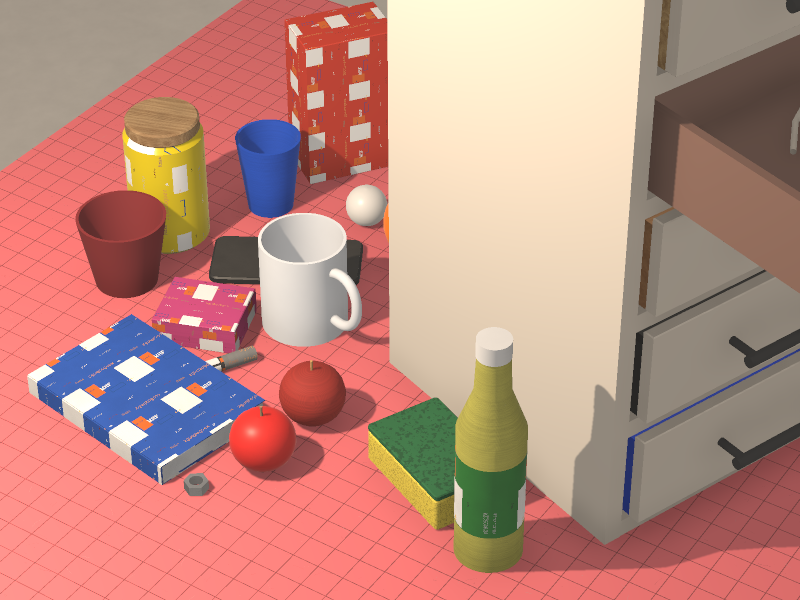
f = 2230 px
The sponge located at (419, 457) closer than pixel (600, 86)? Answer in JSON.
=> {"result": false}
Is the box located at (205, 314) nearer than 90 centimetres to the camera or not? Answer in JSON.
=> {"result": false}
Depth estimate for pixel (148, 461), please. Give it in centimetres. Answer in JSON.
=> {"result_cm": 199}
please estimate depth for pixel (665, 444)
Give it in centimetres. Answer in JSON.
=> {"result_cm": 189}
